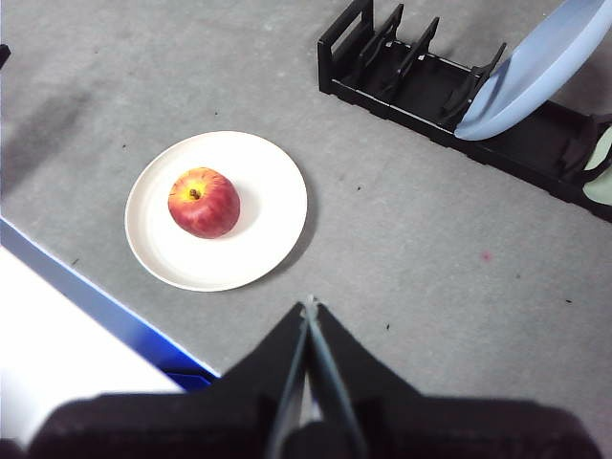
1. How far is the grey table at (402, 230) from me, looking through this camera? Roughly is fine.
48 cm
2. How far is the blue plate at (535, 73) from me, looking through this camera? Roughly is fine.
40 cm
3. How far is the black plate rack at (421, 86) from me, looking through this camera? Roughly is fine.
57 cm
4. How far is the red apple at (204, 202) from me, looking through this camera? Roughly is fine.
43 cm
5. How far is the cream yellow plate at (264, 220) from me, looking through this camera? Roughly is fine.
49 cm
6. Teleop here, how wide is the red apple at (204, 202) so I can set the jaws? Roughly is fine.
7 cm
